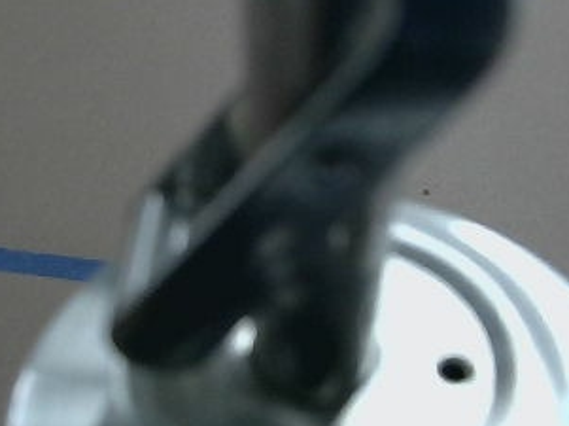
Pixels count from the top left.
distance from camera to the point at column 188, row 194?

It's roughly 0.128 metres from the lens.

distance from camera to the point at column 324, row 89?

It's roughly 0.105 metres from the lens.

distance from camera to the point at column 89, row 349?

It's roughly 0.159 metres from the lens.

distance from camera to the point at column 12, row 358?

It's roughly 0.266 metres from the lens.

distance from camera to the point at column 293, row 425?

It's roughly 0.130 metres from the lens.

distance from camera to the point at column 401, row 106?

It's roughly 0.102 metres from the lens.

